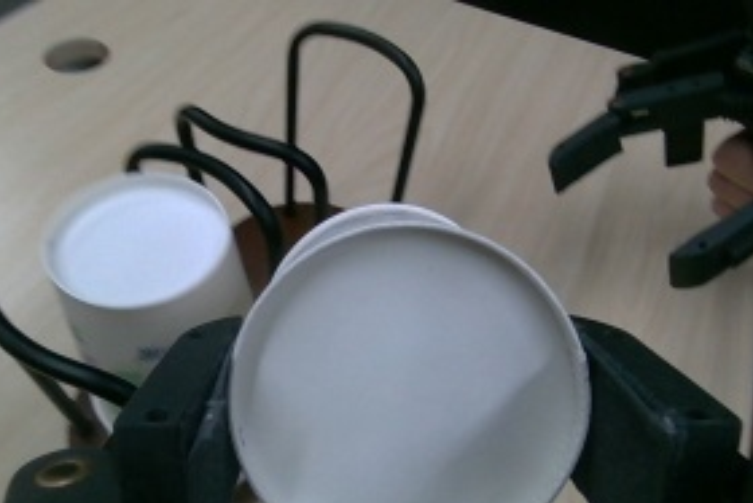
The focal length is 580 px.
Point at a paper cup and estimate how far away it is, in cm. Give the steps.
Location: (141, 248)
Edge pixels: (63, 305), (233, 237)
Span in the image = √((233 − 63)² + (305 − 237)²) = 183 px
Actual span ≈ 4.9 cm
Distance = focal length × actual span ÷ span in the image = 580 × 4.9 ÷ 183 = 15.5 cm
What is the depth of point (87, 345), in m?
0.169
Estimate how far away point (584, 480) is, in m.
0.087
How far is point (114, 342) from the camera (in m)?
0.163
